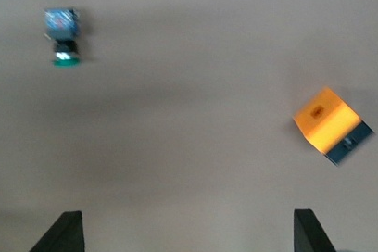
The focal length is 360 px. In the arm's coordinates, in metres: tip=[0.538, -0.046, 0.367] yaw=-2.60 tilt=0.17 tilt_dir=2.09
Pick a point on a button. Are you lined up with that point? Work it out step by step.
Button: pixel (62, 35)
Spot straight below the gripper: (203, 53)
Offset right in the picture: about -0.188 m
Offset up in the picture: about 0.033 m
Picture right, in the arm's axes = (cos(yaw), sin(yaw)) = (cos(-2.60), sin(-2.60)) = (-0.857, -0.516)
Picture up, in the arm's axes = (-sin(yaw), cos(yaw)) = (0.516, -0.857)
Move = offset right * picture right + offset up * picture up = -0.188 * (-0.857, -0.516) + 0.033 * (0.516, -0.857) = (0.178, 0.069) m
New position = tip + move = (0.538, -0.046) + (0.178, 0.069) = (0.716, 0.023) m
Length of the move = sqrt(0.178^2 + 0.069^2) = 0.191 m
Lined up (within 0.02 m)? 0.191 >= 0.02, so no
